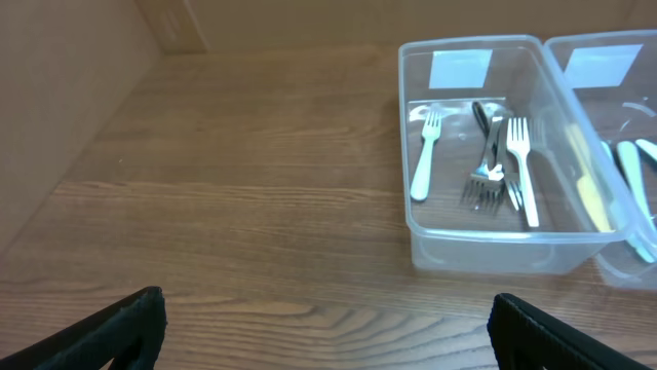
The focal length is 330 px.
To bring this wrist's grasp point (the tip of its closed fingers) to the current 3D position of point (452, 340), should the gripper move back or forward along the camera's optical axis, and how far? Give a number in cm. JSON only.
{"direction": "forward", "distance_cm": 22.5}

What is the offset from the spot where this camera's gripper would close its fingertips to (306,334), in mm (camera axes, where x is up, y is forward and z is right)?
(-118, 247, -23)

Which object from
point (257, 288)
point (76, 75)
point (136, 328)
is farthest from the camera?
point (76, 75)

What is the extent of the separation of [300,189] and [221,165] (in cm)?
14.0

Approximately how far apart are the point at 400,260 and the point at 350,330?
0.10m

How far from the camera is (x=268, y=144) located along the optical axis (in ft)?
1.73

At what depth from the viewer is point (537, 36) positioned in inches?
24.29

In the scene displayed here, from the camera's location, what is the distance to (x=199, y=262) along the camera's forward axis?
16.17 inches

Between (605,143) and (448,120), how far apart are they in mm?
201

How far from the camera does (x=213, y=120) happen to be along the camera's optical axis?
1.915 feet

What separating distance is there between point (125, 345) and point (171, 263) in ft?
1.23

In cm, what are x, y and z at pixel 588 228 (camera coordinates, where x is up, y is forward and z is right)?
(-4.7, 37.2, 29.1)

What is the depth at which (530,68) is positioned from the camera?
45.5 centimetres

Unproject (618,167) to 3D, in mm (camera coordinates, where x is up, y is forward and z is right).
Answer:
(25, 414, 363)

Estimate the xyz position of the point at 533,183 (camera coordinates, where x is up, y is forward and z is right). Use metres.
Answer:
(0.004, 0.418, 0.257)

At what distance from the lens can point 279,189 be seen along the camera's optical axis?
466mm

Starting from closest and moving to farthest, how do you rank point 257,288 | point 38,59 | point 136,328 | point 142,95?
point 136,328
point 257,288
point 38,59
point 142,95

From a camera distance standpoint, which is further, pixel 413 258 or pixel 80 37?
pixel 80 37

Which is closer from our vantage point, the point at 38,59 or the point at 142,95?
the point at 38,59

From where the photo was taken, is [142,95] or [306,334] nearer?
[306,334]

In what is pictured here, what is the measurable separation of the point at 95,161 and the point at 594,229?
72.2 cm

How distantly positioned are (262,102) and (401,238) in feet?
1.18

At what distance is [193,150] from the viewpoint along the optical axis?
54.1 cm

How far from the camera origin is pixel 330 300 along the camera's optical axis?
36.1cm

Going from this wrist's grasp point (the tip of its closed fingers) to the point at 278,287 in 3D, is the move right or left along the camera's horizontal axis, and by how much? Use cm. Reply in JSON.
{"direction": "left", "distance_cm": 5.7}

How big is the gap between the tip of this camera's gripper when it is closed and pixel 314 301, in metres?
0.28

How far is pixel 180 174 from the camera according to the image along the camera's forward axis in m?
0.51
